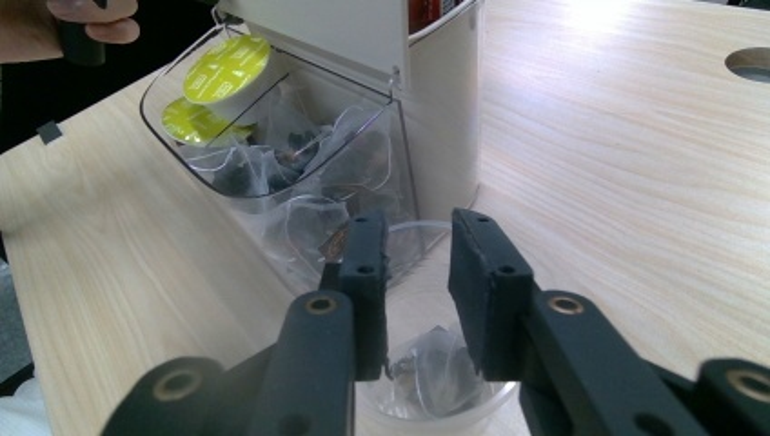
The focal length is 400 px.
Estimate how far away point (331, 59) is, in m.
0.18
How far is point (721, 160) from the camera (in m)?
0.25
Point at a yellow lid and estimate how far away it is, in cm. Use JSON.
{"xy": [233, 62], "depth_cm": 20.9}
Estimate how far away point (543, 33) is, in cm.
38.3
